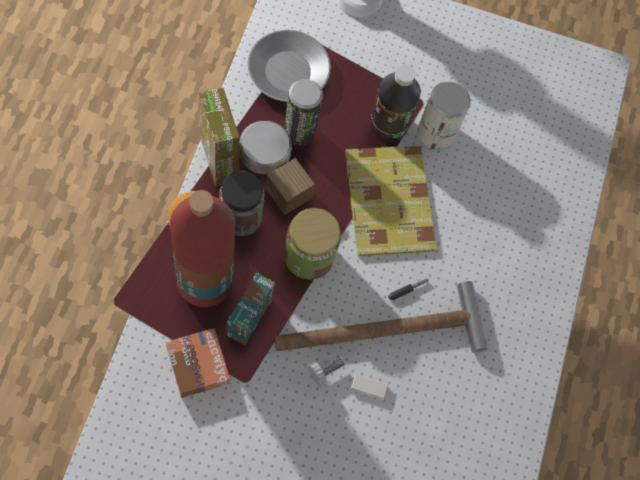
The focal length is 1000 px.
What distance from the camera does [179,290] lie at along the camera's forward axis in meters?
1.561

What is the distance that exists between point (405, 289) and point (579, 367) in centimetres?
94.9

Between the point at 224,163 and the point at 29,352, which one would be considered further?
the point at 29,352

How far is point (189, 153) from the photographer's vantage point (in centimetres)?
249.0

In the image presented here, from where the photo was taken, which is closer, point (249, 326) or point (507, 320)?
point (249, 326)

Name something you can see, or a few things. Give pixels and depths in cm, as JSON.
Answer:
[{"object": "box", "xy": [250, 309], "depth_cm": 148.1}, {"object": "can", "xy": [303, 111], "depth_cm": 156.5}]

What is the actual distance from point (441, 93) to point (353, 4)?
0.271 metres

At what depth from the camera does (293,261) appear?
5.068 feet

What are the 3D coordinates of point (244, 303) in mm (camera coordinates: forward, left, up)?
(1484, 112, -94)

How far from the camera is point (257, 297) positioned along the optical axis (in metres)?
1.489

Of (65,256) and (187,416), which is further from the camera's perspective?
(65,256)

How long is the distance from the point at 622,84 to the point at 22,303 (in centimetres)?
139.9

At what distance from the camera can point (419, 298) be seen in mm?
1599

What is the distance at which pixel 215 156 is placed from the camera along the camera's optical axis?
5.027 feet

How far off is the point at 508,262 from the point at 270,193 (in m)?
0.404

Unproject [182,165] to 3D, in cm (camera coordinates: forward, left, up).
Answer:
(247.6, 34.0, 18.4)

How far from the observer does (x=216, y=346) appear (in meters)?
1.509

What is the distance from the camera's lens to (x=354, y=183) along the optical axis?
5.418 ft
